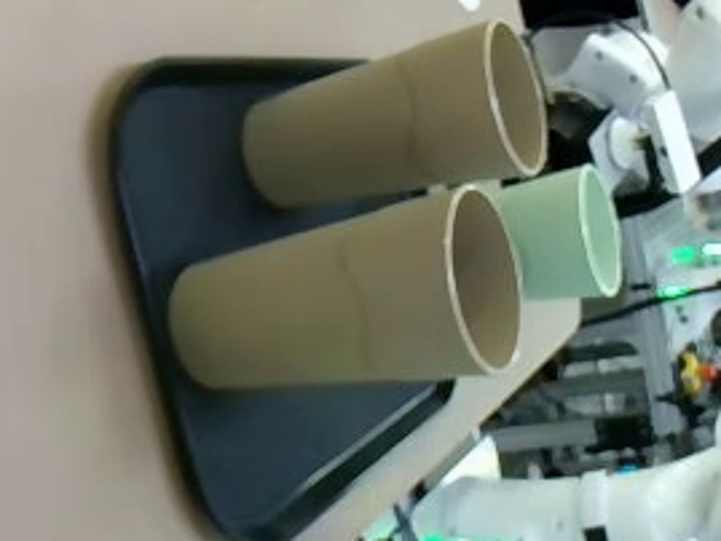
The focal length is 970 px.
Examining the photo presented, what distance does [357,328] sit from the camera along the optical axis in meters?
0.419

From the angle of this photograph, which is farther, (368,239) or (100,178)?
(100,178)

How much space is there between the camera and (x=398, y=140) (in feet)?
1.663

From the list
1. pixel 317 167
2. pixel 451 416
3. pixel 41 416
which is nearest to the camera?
pixel 41 416

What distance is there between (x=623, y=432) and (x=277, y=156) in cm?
212.7

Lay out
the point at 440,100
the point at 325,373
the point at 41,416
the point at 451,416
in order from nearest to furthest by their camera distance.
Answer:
the point at 41,416, the point at 325,373, the point at 440,100, the point at 451,416

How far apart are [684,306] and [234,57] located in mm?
1891

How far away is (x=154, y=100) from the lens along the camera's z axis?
49.7 cm

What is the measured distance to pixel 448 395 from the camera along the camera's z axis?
28.72 inches

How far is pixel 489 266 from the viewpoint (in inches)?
18.41

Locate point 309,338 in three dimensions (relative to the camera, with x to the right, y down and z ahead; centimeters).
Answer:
(-2.3, 3.0, 43.4)

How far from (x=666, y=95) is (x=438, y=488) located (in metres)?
0.536

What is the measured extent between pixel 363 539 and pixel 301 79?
0.434 meters

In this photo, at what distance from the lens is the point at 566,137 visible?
0.753 m

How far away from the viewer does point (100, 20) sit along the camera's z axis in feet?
1.540

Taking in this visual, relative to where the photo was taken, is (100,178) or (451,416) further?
(451,416)

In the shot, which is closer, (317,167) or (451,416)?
(317,167)

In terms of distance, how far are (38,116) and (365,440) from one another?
0.312m

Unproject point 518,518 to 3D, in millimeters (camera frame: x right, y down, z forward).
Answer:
(161, 255, 974)

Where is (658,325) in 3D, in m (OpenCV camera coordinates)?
(0.688, 0.124, 2.190)

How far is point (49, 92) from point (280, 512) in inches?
10.19

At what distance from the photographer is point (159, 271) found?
1.576ft

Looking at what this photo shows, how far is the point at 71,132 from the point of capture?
442mm
